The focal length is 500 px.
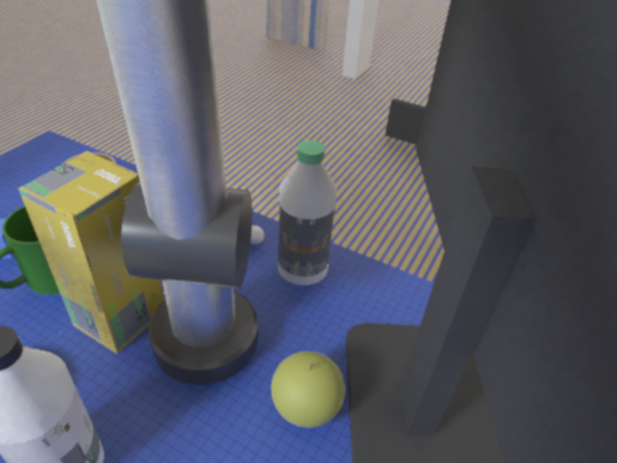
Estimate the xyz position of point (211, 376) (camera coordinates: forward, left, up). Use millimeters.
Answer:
(507, 101, -150)

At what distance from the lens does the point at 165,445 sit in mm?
467

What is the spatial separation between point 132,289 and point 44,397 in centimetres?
18.2

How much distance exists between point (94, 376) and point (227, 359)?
0.486 ft

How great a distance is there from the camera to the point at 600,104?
25.2 centimetres

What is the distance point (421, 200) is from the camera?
2234 millimetres

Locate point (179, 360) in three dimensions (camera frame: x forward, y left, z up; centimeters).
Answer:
(50.0, 13.3, -13.2)

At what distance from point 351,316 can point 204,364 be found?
0.19 m

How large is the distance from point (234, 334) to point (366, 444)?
17.3cm

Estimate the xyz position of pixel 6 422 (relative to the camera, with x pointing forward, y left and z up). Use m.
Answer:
(0.337, 0.213, -0.135)

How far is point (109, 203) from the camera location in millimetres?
447

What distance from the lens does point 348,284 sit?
0.65m

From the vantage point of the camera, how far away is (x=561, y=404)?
26.9cm

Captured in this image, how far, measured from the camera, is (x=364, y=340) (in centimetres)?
56.6

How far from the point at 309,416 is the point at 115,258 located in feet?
0.79

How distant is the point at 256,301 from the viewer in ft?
2.01

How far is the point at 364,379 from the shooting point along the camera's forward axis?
0.53 m
